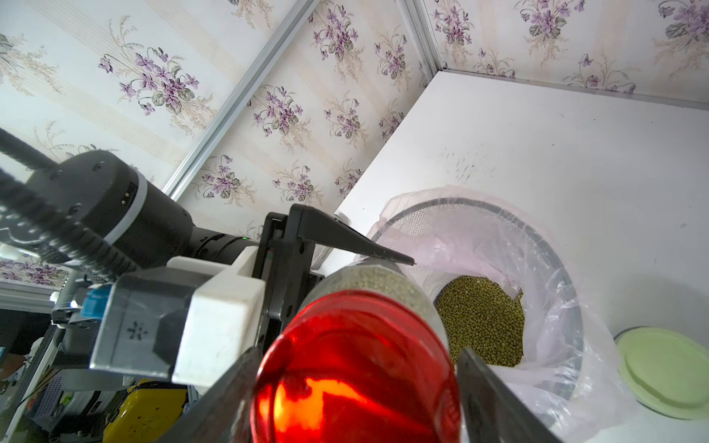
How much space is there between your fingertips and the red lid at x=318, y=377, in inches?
1.0 in.
